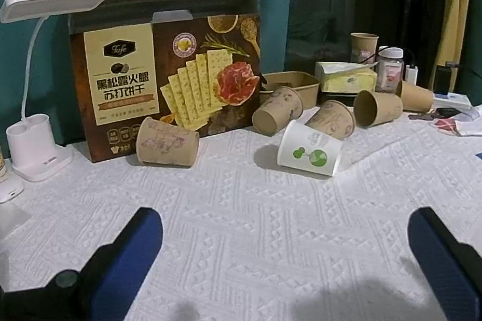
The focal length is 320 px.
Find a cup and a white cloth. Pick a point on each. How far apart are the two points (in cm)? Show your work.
Cup: pixel (283, 107), depth ~ 58.0 cm
White cloth: pixel (286, 313), depth ~ 25.4 cm
Difference across the image ~ 20.0 cm
Depth difference = 58.0 - 25.4 = 32.6 cm
Distance = sqrt(difference across the image**2 + depth difference**2) = sqrt(20.0**2 + 32.6**2) = 38.2 cm
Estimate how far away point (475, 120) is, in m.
0.627
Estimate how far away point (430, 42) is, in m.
1.162
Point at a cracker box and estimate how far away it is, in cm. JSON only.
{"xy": [176, 58], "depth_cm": 49.2}
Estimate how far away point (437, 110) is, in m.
0.682
